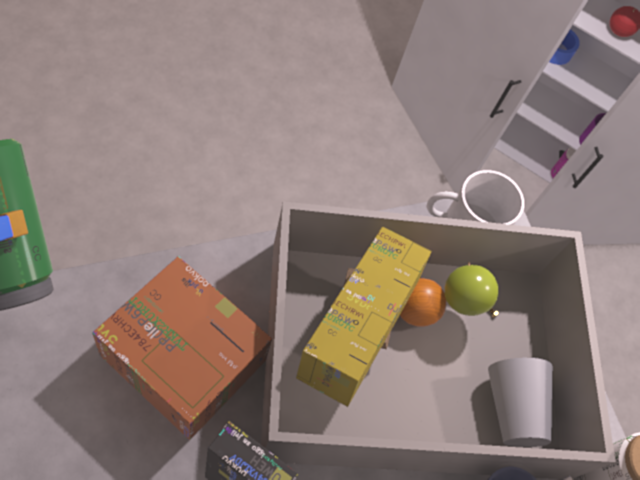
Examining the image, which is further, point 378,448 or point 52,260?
point 52,260

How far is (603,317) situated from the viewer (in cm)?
214.1

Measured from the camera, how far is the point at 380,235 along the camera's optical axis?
0.932 meters

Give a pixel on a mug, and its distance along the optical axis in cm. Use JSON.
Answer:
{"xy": [483, 200], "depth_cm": 111.5}

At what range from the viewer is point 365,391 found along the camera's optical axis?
973 millimetres

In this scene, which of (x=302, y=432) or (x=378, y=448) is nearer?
(x=378, y=448)

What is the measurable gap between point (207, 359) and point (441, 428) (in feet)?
1.050

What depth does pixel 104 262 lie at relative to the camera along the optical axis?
100.2cm

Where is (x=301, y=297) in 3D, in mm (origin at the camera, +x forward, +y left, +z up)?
(1020, 25, -78)

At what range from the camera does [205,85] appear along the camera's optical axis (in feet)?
7.537

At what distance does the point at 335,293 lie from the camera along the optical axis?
1.030m

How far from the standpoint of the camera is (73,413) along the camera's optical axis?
2.977ft

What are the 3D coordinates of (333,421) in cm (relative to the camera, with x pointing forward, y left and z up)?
(94.9, -1.7, -23.0)

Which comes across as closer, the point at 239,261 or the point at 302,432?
the point at 302,432

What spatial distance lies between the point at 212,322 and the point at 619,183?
137.7 centimetres

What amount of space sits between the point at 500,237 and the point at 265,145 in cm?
132.7

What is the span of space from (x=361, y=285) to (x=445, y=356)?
8.11 inches

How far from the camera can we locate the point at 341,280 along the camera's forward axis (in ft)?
3.414
